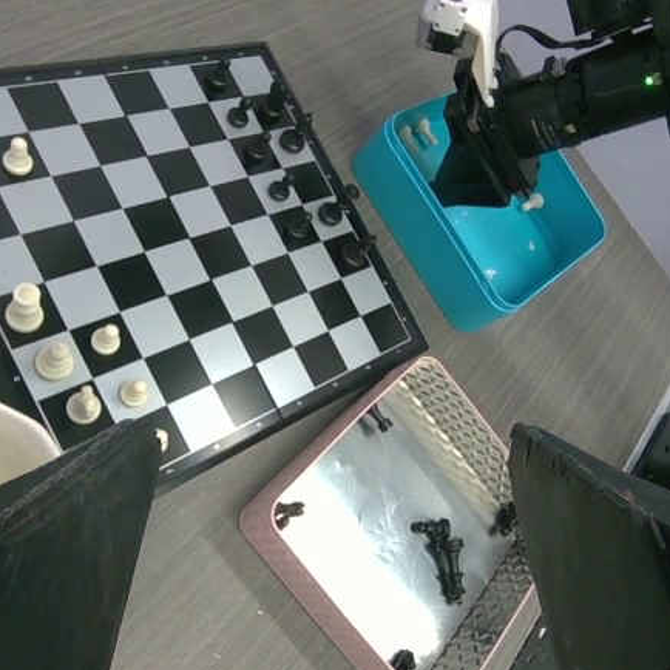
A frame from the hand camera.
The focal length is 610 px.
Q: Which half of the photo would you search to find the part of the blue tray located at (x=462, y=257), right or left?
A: right
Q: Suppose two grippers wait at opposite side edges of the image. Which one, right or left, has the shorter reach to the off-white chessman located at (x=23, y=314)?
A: left
